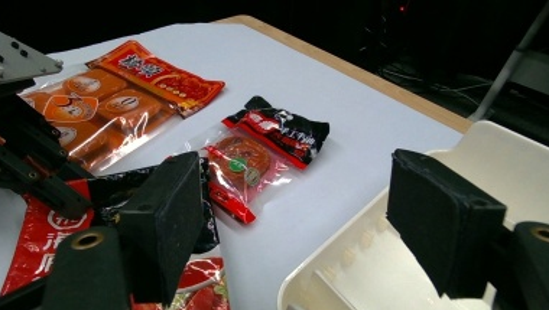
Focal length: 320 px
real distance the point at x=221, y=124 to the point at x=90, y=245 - 31.8 cm.
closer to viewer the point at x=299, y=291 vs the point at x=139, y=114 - The point at x=299, y=291.
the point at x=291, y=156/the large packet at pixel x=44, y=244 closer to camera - The large packet at pixel x=44, y=244.
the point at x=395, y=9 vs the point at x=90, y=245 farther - The point at x=395, y=9.
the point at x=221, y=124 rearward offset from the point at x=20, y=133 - 12.8 cm.
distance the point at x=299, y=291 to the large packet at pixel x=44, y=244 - 18.7 cm.
